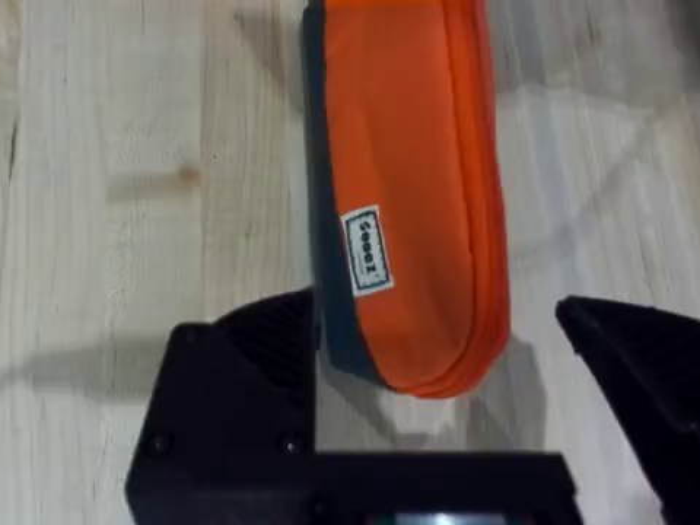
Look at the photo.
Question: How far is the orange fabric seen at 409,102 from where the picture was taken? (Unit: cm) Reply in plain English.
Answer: From the viewpoint of this photo, the orange fabric seen at 409,102 is 20.9 centimetres away.

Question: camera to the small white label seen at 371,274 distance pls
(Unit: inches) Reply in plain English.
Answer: In camera coordinates, the small white label seen at 371,274 has a depth of 8.8 inches.

